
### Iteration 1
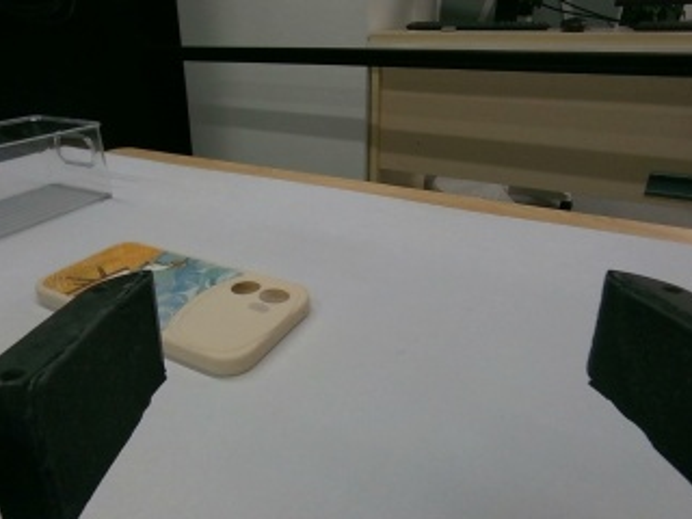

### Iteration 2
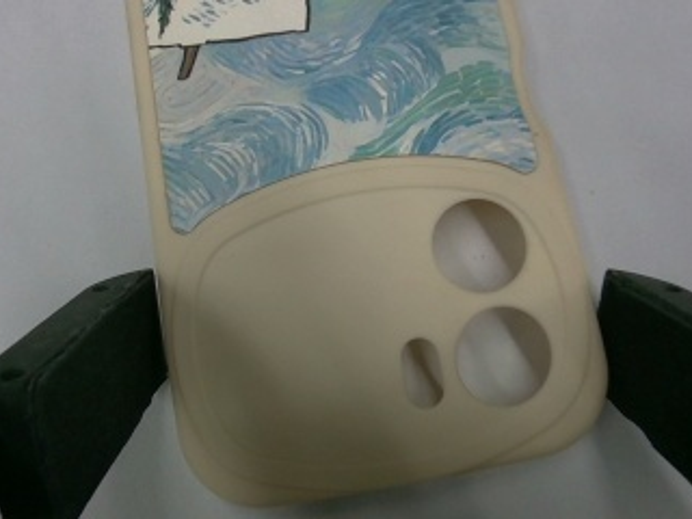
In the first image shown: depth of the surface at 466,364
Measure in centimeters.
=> About 24.2cm
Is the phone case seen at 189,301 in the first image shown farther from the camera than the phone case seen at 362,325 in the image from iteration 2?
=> Yes
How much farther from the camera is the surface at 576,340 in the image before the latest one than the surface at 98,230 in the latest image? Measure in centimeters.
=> 15.5cm
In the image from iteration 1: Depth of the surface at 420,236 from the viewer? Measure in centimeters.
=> About 38.3cm
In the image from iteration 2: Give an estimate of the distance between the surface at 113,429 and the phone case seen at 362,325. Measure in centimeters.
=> About 4.5cm
